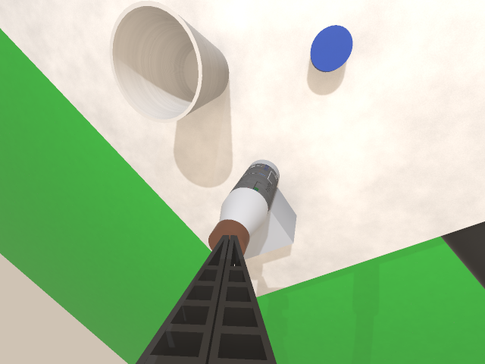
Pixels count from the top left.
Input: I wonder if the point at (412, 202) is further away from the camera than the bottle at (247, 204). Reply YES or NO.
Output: YES
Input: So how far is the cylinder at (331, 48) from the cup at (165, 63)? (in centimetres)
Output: Around 16.5 cm, point to point.
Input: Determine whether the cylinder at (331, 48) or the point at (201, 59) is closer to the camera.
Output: The point at (201, 59) is closest.
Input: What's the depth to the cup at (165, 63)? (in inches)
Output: Maybe 8.6 in.
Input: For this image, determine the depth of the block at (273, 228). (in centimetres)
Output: 23.8 cm or so.
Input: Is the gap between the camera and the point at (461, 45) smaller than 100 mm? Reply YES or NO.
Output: NO
